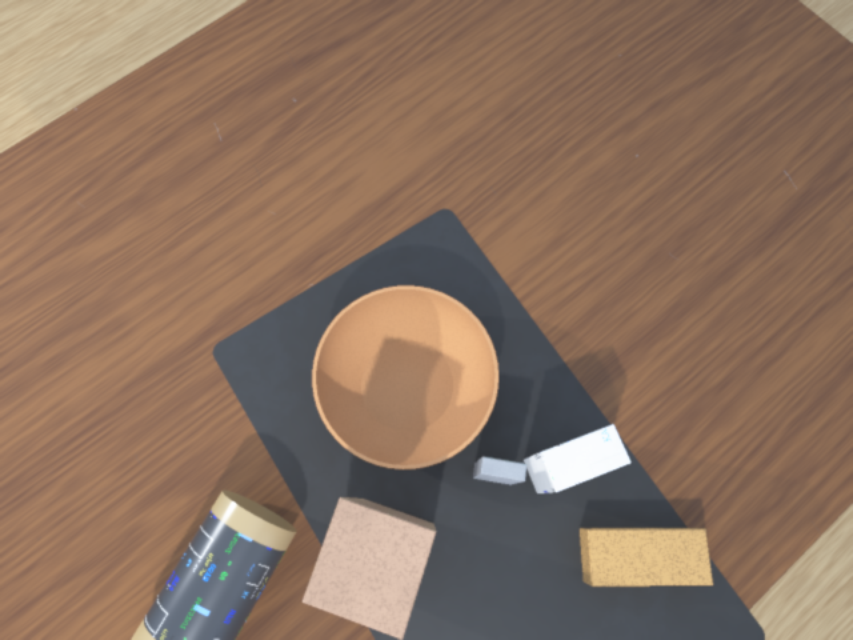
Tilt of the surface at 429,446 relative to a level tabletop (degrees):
44°
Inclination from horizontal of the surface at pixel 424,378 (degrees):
0°
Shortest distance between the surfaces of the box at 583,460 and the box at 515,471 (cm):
1.2 centimeters
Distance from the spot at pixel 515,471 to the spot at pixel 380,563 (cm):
12.1 centimeters
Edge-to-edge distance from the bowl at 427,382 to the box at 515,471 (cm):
1.4 centimeters
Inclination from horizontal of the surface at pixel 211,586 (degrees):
8°
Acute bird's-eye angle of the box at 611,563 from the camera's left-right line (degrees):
0°
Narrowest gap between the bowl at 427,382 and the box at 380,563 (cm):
2.7 centimeters
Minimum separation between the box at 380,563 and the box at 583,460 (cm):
8.8 centimeters
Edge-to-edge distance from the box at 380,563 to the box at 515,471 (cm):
4.8 centimeters
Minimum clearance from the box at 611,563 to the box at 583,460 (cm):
3.7 centimeters
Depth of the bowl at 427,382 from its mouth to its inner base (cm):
4.9 centimeters
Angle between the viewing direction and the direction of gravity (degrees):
17°
